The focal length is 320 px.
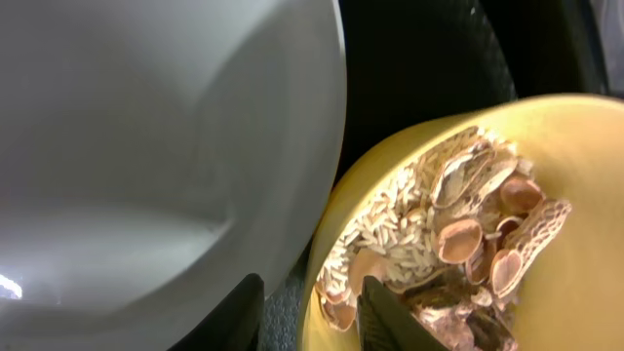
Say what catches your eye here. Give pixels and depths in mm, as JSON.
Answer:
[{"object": "small yellow bowl", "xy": [575, 195], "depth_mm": 109}, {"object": "grey-green plate", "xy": [147, 146], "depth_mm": 102}]

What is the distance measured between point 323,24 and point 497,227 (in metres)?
0.092

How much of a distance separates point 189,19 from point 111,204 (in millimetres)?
65

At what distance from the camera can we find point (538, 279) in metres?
0.125

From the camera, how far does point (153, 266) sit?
4.49 inches

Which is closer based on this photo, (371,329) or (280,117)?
(371,329)

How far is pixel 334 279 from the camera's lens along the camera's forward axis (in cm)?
10.8

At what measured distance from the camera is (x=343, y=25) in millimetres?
102

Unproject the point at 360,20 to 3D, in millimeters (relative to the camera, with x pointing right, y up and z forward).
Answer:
(16, 50, 102)

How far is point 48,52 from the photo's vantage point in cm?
9.0

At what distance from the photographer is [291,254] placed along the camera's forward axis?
0.101 m

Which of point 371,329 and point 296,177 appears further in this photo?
point 296,177

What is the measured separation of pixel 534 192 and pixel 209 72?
4.67 inches

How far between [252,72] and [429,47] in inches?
2.39

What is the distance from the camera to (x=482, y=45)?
11.0 centimetres

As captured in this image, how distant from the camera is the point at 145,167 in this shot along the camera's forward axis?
0.340 feet

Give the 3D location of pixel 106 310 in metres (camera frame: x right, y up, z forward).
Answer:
(-0.074, -0.050, 0.114)
